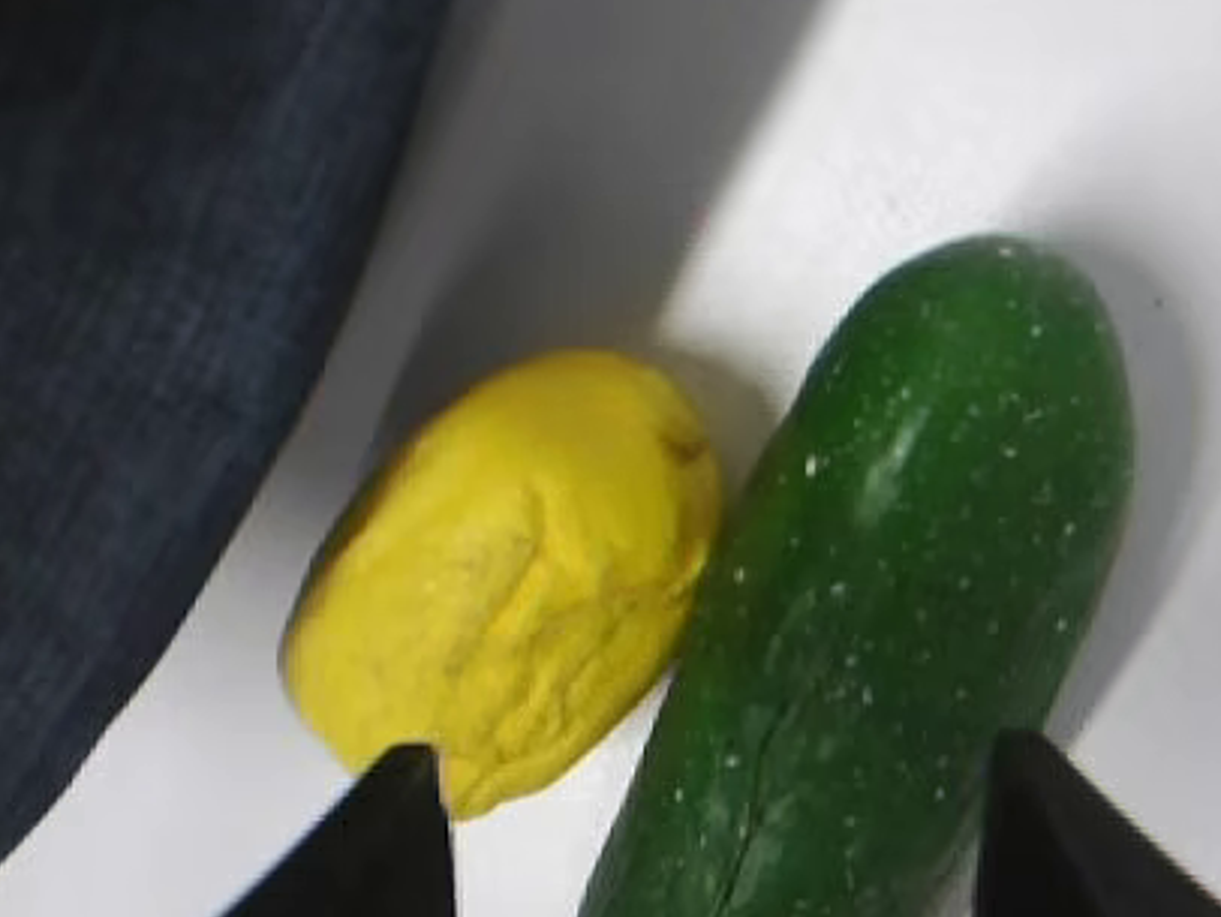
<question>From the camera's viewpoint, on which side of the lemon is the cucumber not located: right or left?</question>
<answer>Left.</answer>
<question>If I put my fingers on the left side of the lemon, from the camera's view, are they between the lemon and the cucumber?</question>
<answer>No.</answer>
